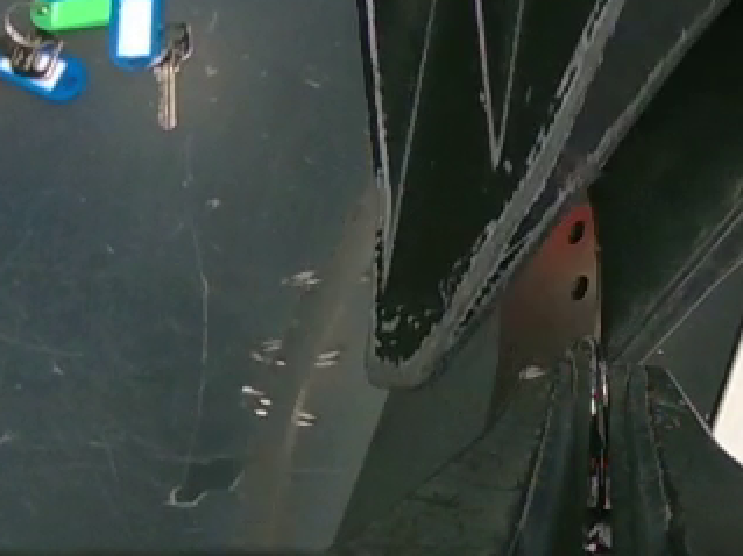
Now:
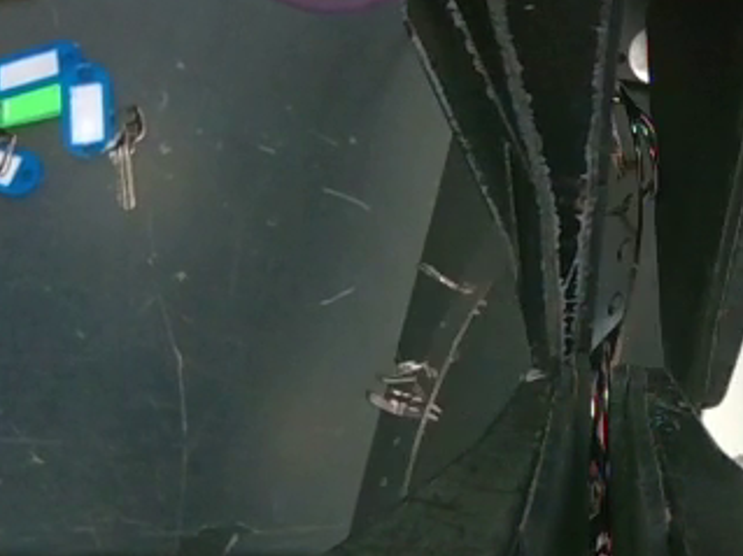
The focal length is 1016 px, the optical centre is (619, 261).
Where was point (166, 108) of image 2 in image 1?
[215, 29]
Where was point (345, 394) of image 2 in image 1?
[364, 341]
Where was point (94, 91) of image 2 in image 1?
[144, 3]
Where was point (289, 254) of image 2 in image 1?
[325, 194]
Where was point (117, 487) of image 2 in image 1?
[133, 406]
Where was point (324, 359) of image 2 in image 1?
[349, 304]
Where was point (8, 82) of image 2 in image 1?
out of view
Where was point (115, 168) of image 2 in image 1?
[158, 85]
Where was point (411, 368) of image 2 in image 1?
hidden
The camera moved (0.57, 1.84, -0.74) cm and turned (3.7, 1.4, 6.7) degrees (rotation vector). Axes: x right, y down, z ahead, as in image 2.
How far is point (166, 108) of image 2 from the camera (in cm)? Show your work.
Same point in image 1: (215, 29)
Lens distortion: small
With the camera's turn undone = (215, 29) rotated by (-3.7, -1.4, -6.7) degrees = (170, 145)
Parallax in y = 145 - 108 = 37 px
Pixels from centre = 145 - 261 = -116 px
Depth = (focal length * move down - pixels from centre * move ahead) / parallax = (1016 * 1.84 - (-116) * (-0.74)) / 37 = (1869.44 - 85.84) / 37 = 1783.6 / 37 = 48.2 cm
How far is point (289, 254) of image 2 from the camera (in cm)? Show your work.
Same point in image 1: (325, 194)
Lens distortion: small
With the camera's turn undone = (325, 194) rotated by (-3.7, -1.4, -6.7) degrees = (296, 296)
Parallax in y = 296 - 254 = 42 px
Pixels from centre = 296 - 261 = 35 px
Depth = (focal length * move down - pixels from centre * move ahead) / parallax = (1016 * 1.84 - 35 * (-0.74)) / 42 = (1869.44 - (-25.9)) / 42 = 1895.34 / 42 = 45.1 cm
